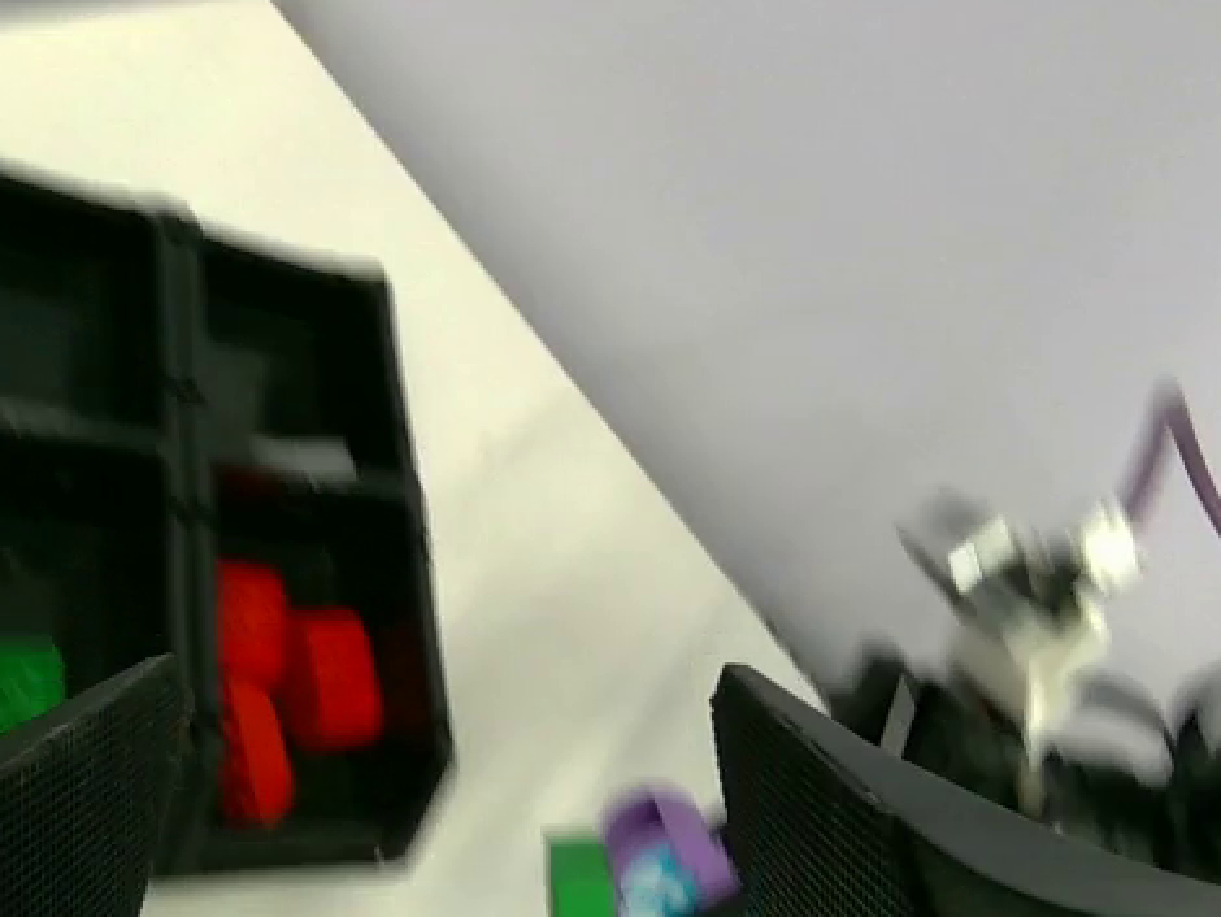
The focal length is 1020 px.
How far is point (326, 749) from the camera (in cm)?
50.2
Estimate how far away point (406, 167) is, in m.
0.765
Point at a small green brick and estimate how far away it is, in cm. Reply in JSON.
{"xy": [578, 866], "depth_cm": 34.0}
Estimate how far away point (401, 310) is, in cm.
67.5
